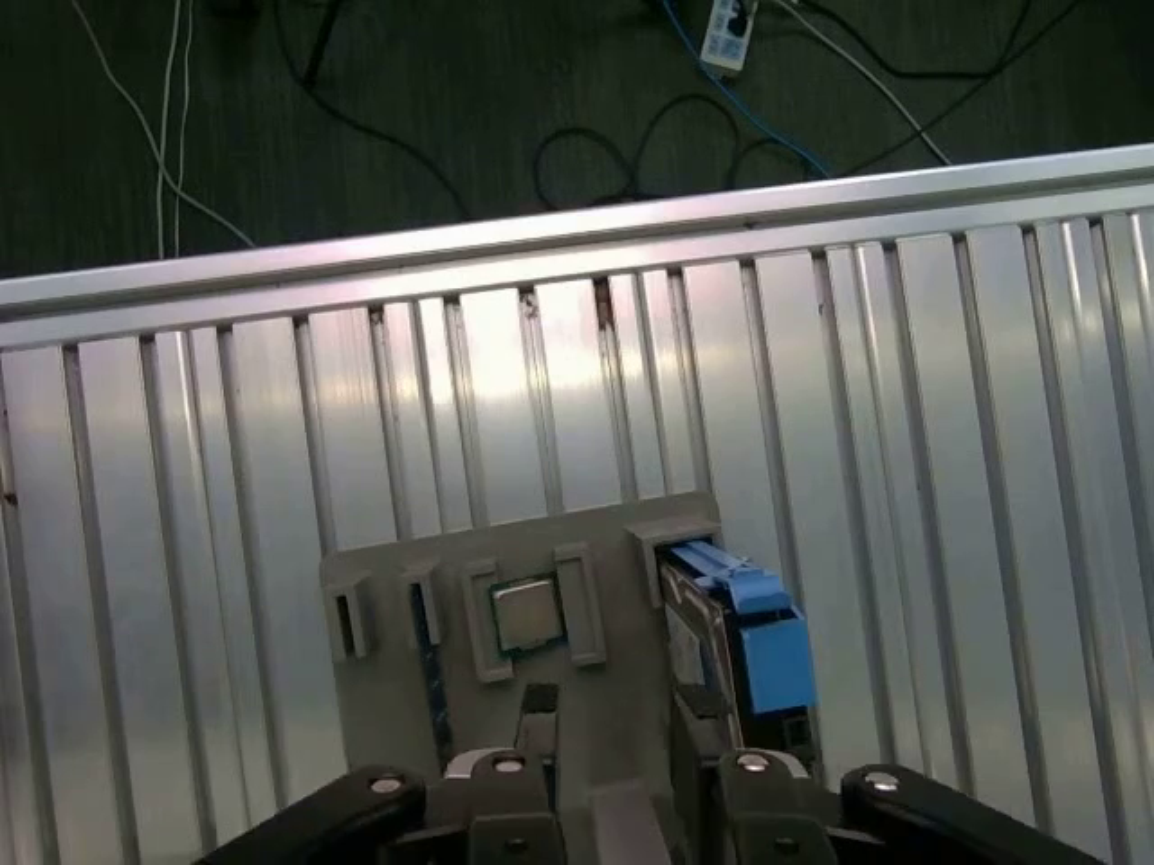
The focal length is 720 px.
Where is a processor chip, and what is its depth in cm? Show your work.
Position in the image: (527, 619)
Edges: (520, 582), (533, 648)
Size in pixels = sqrt((533 - 520)^2 + (648 - 582)^2) = 67 px
Physical size ≈ 3.4 cm
Distance from the camera = focal length * physical size / size in pixels = 720 * 3.4 / 67 = 36.5 cm
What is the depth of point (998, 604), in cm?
38.5
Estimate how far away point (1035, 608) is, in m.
0.39
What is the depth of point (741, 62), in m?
1.24
